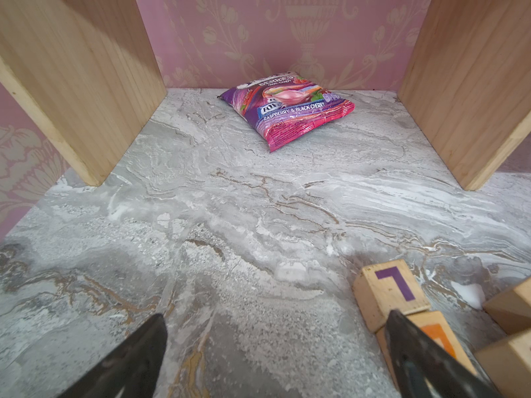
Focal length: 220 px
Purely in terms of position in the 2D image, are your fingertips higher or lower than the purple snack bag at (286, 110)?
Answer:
lower
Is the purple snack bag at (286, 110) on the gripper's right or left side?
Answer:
right
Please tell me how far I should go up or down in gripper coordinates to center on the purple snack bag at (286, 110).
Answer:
up 5.4 centimetres
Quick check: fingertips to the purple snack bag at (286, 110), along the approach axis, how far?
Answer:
20.9 centimetres
